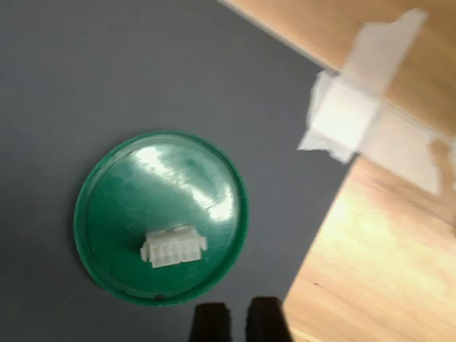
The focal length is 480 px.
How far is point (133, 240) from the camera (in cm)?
24.2
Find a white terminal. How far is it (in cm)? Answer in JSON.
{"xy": [173, 245], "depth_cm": 22.4}
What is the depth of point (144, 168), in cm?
24.1
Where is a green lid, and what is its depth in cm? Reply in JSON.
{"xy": [113, 197], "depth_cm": 23.8}
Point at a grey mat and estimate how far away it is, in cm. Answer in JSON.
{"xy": [57, 54], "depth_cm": 23.2}
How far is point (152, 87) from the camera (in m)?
0.24
